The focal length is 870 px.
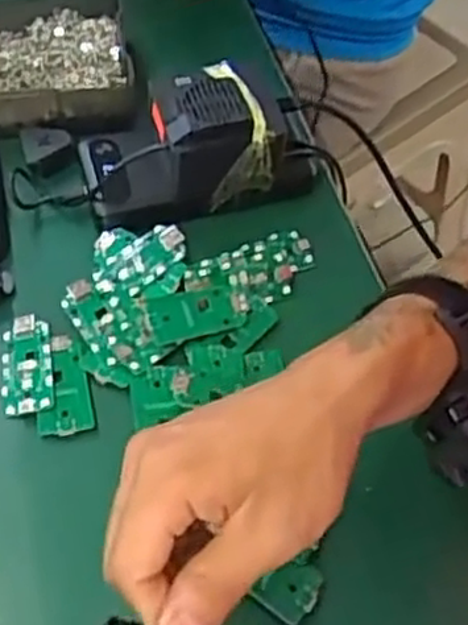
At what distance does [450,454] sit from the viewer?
41.7 cm

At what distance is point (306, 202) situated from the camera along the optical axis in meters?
0.62

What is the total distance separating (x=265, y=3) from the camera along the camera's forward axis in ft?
2.51

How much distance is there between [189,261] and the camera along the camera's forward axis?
57.0 cm

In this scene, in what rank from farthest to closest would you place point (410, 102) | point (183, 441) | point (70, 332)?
point (410, 102) → point (70, 332) → point (183, 441)

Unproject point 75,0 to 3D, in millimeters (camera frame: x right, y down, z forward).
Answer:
(-126, -249, 676)

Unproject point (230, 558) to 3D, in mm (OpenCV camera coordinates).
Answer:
(-2, 91, 334)

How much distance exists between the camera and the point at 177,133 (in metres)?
0.55

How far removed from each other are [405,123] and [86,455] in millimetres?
652

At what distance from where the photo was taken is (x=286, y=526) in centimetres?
33.6

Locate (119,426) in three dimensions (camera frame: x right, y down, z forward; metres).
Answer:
(-0.067, 0.066, 0.513)

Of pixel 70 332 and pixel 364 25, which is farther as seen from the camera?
pixel 364 25

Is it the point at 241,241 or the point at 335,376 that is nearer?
the point at 335,376

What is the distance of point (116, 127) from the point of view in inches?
25.09

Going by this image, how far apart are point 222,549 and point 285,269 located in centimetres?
26.8

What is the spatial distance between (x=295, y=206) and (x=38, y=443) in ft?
0.79

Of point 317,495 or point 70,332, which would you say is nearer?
point 317,495

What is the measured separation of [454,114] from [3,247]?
2.207 ft

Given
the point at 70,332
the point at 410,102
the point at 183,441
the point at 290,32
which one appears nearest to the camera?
the point at 183,441

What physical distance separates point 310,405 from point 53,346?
22.8 centimetres

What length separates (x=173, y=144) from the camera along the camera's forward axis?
0.55m

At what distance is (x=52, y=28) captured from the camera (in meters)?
0.67

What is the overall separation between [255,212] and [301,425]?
287 mm
